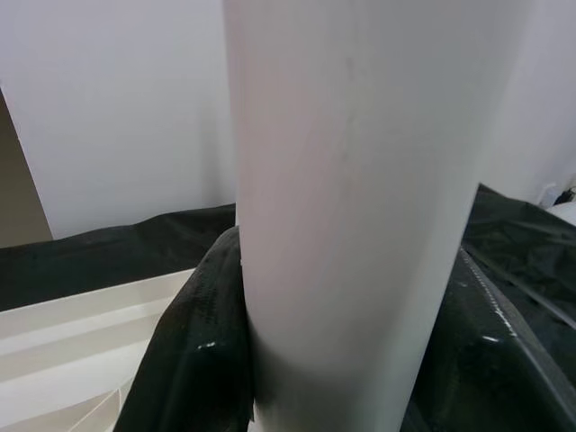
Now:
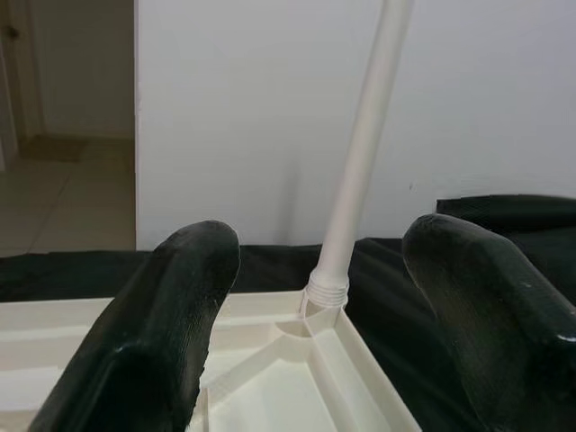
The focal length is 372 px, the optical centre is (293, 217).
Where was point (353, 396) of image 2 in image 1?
hidden
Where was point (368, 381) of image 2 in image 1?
hidden
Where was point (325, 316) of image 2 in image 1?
hidden
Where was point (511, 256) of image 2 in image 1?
on the gripper
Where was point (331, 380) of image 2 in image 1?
hidden
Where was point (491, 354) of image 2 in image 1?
on the gripper
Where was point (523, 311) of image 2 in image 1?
on the gripper
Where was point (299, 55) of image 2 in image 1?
out of view
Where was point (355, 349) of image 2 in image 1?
hidden
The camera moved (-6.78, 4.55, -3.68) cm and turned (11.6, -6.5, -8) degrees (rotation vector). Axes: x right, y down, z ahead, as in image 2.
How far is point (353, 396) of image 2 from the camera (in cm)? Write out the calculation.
In image 1: hidden, so can't triangulate
Depth by eye ≈ 32.7 cm
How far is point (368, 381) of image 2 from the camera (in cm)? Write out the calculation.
In image 1: hidden, so can't triangulate
Depth by eye ≈ 33.9 cm
